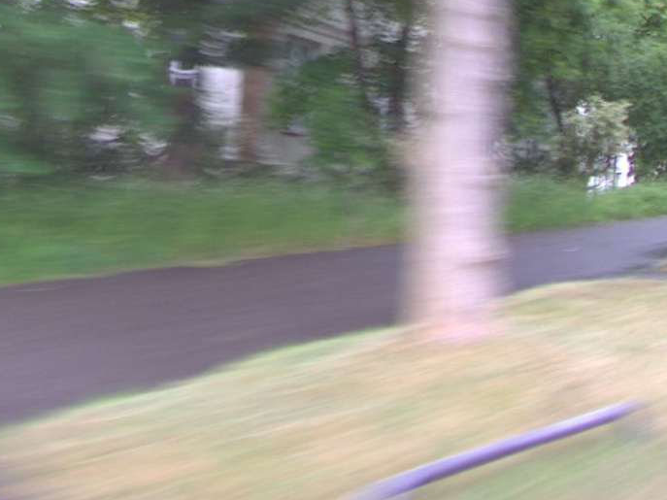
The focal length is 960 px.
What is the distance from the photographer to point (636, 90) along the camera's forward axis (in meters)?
28.9

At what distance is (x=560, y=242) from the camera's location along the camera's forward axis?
48.0 ft

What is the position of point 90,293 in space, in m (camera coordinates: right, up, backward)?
(-1.97, -0.35, -7.67)

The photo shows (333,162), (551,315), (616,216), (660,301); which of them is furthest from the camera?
(616,216)

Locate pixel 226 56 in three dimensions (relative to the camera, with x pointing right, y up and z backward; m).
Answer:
(-1.30, 2.26, -11.60)

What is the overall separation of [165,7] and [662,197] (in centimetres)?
1570

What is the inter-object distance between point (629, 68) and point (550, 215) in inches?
496

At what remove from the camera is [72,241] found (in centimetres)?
894

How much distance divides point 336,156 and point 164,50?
208 inches

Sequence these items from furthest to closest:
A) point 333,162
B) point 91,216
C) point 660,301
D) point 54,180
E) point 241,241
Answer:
point 333,162
point 241,241
point 54,180
point 91,216
point 660,301

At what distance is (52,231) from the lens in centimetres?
871

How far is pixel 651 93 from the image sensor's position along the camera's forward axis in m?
28.7

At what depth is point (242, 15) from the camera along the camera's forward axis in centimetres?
1103

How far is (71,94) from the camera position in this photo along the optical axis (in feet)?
28.0

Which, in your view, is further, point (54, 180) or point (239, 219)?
point (239, 219)

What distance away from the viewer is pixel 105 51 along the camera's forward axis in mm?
8608

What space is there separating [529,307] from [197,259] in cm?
357

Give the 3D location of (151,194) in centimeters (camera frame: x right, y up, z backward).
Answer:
(-206, 59, -1079)

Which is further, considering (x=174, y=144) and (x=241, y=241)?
(x=174, y=144)

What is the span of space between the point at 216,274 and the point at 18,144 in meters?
3.27

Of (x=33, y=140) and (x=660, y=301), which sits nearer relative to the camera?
(x=660, y=301)

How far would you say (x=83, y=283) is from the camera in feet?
26.7

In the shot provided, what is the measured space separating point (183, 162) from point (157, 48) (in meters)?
2.00
